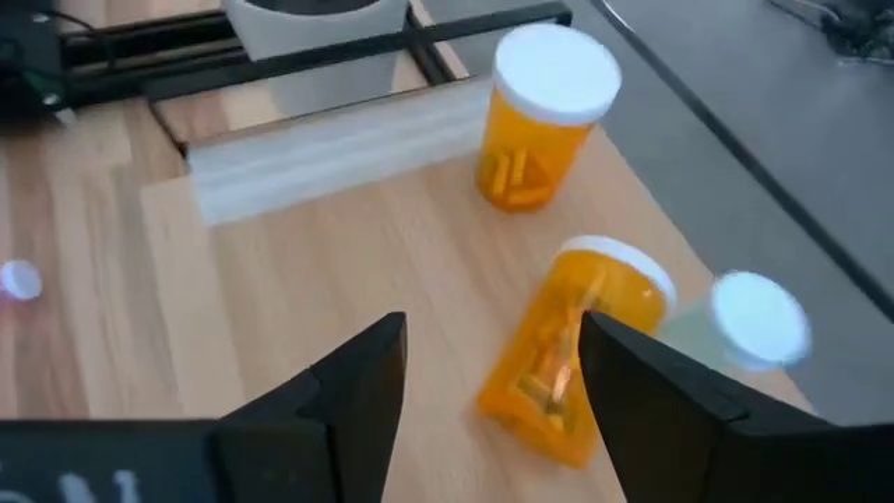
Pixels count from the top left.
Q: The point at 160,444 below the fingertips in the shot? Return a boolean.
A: True.
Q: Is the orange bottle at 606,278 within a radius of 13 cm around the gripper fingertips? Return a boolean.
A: True
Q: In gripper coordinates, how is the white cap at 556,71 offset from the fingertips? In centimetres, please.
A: In gripper coordinates, the offset from the fingertips to the white cap at 556,71 is 2.5 cm right, 5.9 cm up and 7.4 cm forward.
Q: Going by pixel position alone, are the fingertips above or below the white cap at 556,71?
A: In the photo, the fingertips are below the white cap at 556,71.
